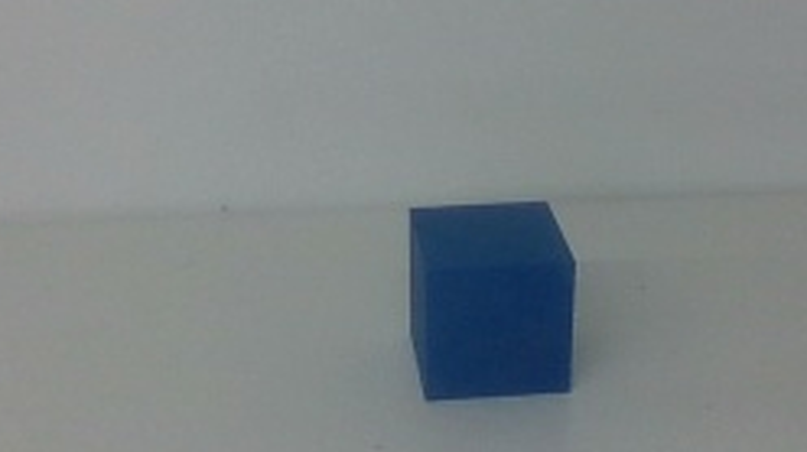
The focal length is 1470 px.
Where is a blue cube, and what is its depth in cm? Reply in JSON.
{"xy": [492, 265], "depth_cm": 48.2}
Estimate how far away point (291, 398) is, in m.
0.513
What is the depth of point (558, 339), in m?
0.499
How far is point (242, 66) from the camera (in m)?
0.633
